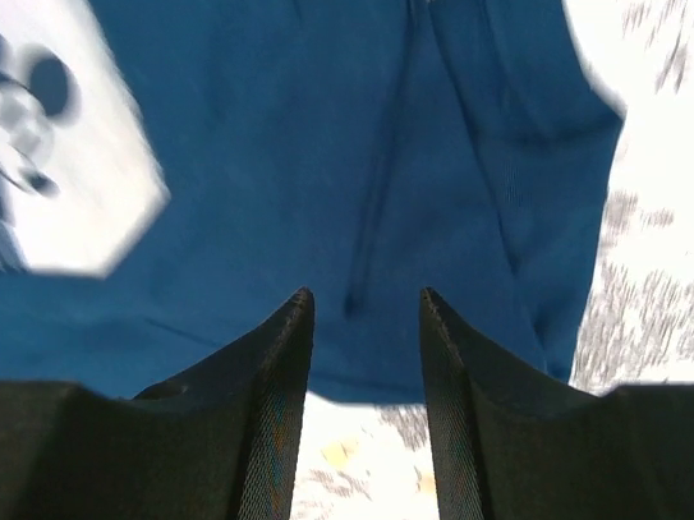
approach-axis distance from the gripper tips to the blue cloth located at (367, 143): 70 millimetres.
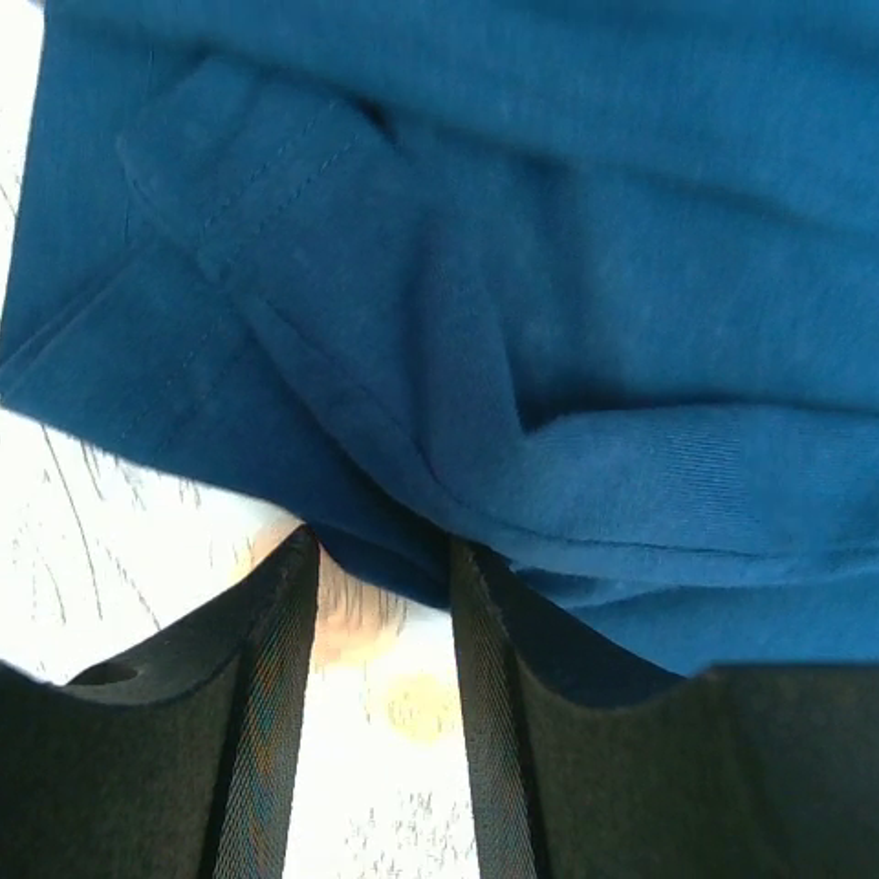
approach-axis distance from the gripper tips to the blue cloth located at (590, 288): 18 millimetres.
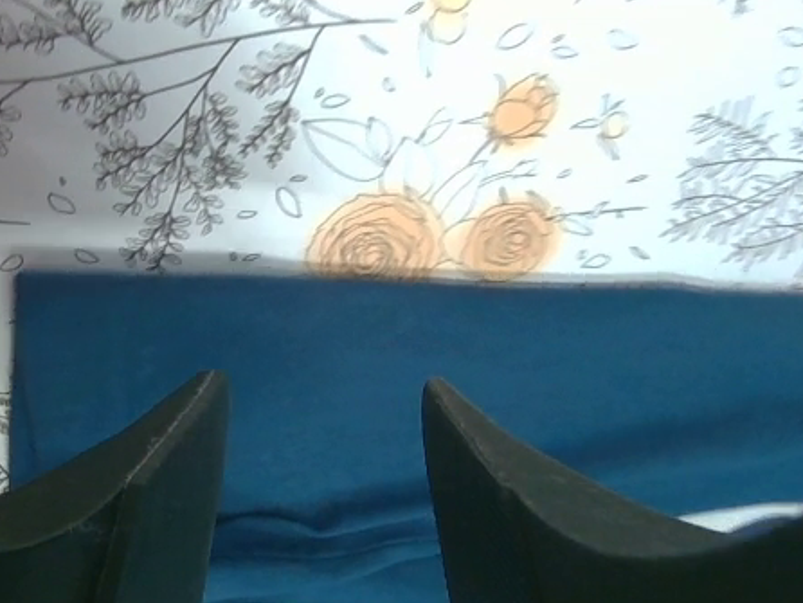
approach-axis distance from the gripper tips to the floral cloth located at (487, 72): 79 millimetres.
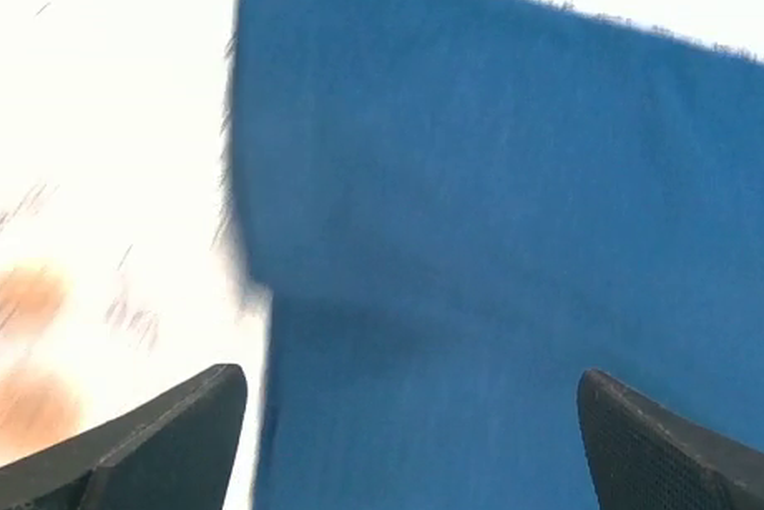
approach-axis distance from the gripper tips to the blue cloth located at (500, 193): 102 millimetres.
